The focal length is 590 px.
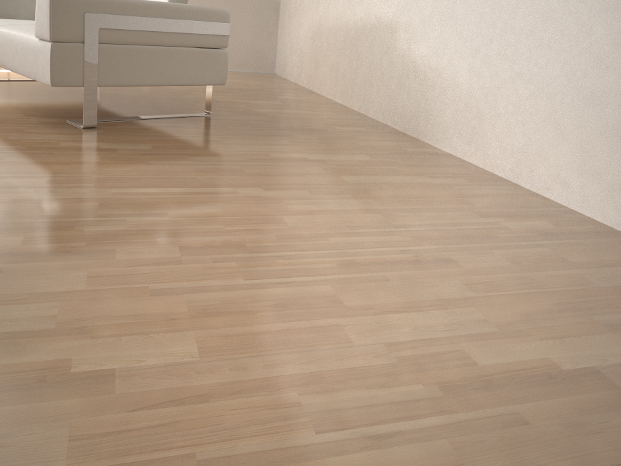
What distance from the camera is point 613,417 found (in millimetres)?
968

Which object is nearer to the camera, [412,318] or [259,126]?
[412,318]

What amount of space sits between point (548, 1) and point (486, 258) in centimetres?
112

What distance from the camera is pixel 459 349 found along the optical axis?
1.12 metres

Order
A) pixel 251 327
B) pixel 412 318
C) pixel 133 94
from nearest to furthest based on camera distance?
pixel 251 327 → pixel 412 318 → pixel 133 94

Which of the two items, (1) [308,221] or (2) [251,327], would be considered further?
(1) [308,221]

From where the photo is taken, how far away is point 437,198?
2.03 metres

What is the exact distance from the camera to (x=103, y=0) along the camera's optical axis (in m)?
2.44

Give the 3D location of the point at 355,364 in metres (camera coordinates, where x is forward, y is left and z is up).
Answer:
(1.04, -0.08, -0.22)

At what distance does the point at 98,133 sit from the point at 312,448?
203 cm

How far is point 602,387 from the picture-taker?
104 centimetres

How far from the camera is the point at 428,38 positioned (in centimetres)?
289

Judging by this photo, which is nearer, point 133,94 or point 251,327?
point 251,327

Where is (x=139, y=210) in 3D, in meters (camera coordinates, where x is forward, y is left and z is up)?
(1.66, 0.48, 0.07)

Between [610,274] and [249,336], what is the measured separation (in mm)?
962

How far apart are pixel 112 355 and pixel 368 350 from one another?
0.43 m

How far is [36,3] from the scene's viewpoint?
2.40 metres

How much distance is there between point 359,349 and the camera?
109 cm

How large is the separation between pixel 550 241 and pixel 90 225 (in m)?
1.26

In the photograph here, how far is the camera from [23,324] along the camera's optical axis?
42.1 inches

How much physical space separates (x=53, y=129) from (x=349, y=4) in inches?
87.2

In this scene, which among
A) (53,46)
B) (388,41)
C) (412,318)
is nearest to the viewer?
(412,318)

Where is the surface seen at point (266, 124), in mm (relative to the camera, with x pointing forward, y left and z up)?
(3076, 232, 570)
